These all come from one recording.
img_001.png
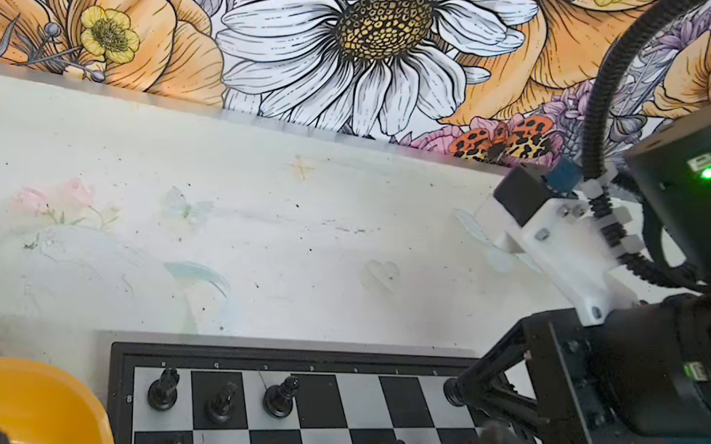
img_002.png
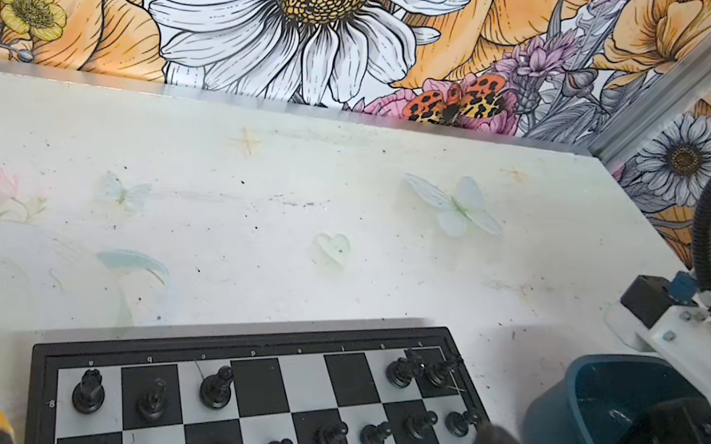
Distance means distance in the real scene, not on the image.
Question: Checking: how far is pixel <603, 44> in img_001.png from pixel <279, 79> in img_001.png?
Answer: 0.388 m

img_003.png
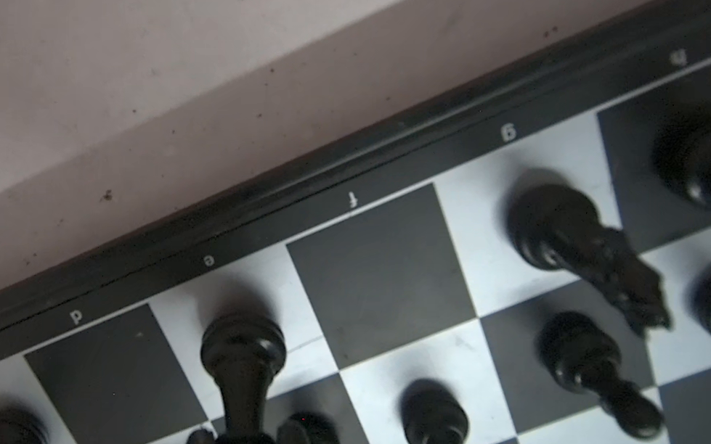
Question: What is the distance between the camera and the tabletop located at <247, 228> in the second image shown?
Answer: 0.428 m

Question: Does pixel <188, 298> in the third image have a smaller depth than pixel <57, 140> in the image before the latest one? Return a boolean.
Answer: true

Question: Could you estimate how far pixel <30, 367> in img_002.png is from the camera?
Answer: 0.259 m

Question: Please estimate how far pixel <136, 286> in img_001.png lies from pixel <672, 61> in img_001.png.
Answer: 0.696 m

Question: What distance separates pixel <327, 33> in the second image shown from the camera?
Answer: 0.538 m

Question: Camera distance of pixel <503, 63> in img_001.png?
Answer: 0.623 m

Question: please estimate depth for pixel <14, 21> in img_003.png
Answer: 0.102 m

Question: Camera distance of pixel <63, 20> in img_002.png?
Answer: 0.415 m

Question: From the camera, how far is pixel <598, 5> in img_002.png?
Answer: 0.650 m

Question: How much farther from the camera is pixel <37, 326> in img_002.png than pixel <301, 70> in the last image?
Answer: 0.171 m

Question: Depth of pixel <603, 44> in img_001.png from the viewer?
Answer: 0.646 m

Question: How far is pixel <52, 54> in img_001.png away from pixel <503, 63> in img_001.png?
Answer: 0.514 m

